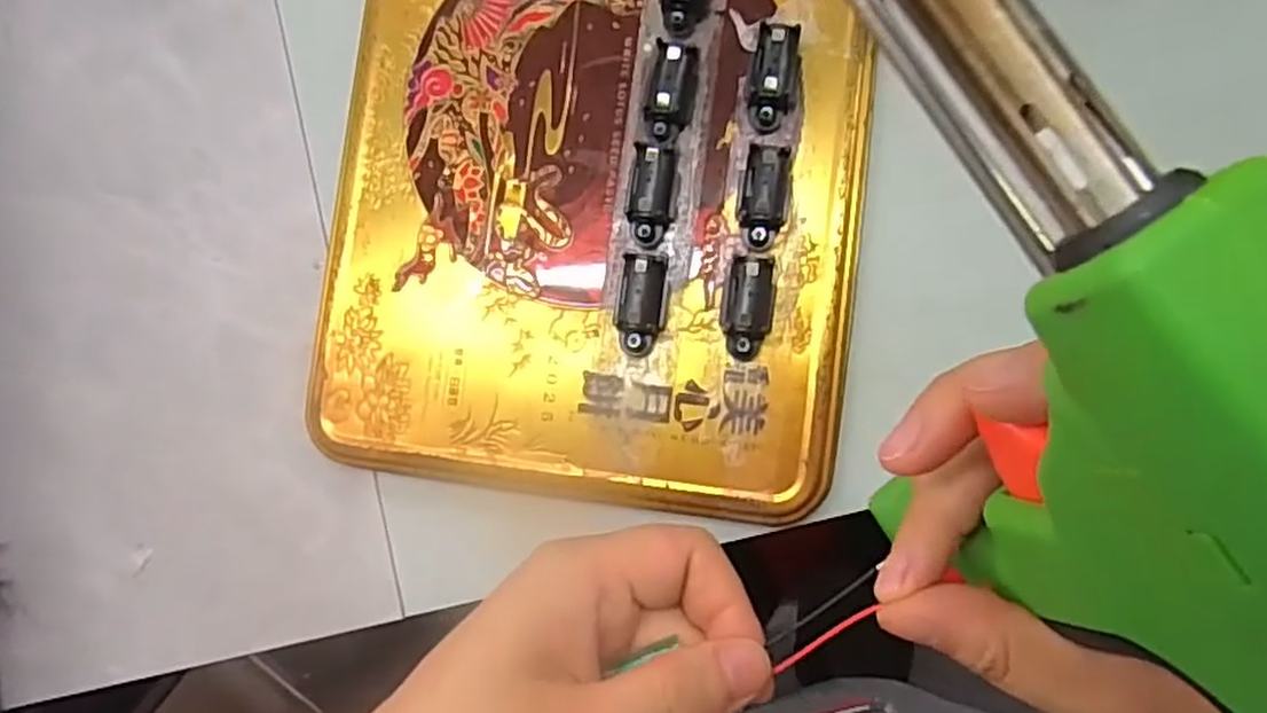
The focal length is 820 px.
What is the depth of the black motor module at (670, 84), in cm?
28.8
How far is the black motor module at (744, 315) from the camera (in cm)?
28.1
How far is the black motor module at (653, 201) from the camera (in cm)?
28.7
